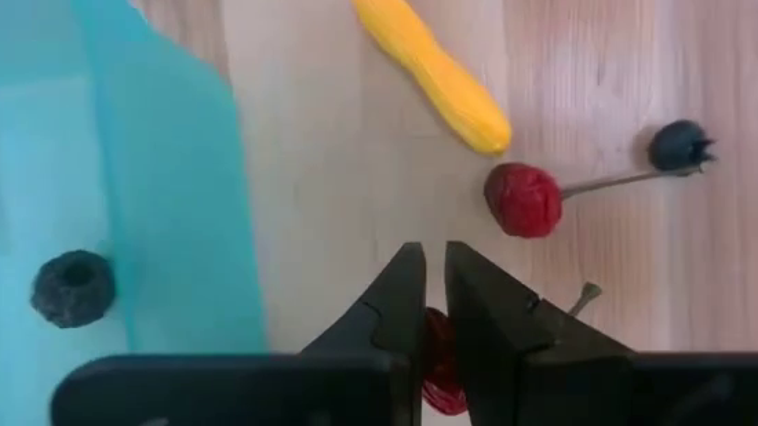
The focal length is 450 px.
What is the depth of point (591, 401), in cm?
4.1
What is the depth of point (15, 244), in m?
0.159
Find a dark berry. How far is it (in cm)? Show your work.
Pixel: (73, 286)
Edges: (73, 251), (73, 327)
Span in pixels = 327 - 251 = 76 px
Physical span ≈ 2.3 cm
Depth = focal length × physical span / span in pixels = 450 × 2.3 / 76 = 13.6 cm
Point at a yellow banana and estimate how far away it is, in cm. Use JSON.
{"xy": [430, 62], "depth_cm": 12.8}
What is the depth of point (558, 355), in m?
0.056
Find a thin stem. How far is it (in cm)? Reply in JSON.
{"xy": [583, 297], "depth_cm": 13.5}
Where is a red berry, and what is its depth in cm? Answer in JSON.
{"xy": [521, 197], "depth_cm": 12.1}
